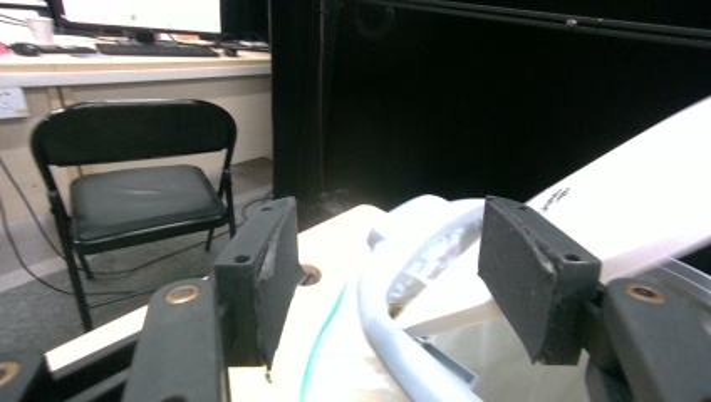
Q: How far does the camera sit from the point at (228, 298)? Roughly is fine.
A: It's 7 centimetres away.
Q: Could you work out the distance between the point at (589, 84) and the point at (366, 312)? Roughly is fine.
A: Roughly 108 centimetres in a straight line.
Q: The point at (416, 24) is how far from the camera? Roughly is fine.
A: About 129 centimetres from the camera.
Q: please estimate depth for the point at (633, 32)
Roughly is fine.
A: I'd estimate 87 centimetres.
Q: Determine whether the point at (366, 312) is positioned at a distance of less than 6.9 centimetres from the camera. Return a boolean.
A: false
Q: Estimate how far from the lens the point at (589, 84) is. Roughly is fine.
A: 96 centimetres.
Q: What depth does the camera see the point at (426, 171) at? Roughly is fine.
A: 141 centimetres or so.
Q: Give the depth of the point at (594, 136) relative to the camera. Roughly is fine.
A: About 97 centimetres from the camera.
